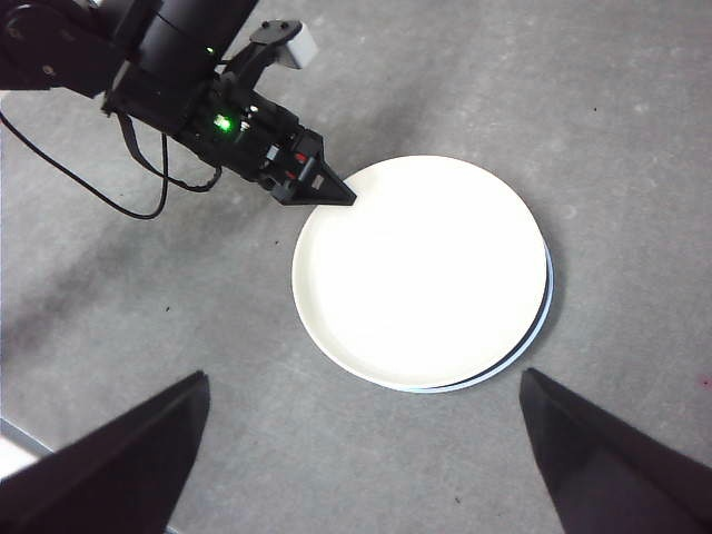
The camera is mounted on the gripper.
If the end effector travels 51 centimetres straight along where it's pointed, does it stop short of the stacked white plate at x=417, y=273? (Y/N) N
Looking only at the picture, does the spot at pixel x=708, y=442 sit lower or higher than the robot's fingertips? lower
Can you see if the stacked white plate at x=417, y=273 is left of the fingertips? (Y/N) N
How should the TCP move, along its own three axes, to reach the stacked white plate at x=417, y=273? right 4.6 centimetres, down 9.1 centimetres, forward 29.8 centimetres
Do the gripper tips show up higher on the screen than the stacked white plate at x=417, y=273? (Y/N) N
